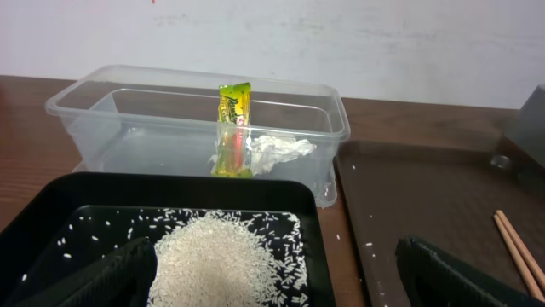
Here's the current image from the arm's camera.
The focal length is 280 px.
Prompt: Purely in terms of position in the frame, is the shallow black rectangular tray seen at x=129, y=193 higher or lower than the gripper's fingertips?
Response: higher

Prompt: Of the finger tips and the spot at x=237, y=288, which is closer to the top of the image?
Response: the finger tips

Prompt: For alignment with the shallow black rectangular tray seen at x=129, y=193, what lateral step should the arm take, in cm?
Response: 15.9 to the left

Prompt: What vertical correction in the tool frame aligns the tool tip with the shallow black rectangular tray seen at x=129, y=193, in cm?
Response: 9.9 down

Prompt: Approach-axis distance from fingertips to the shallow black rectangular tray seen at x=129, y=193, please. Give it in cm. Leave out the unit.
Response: 18.1

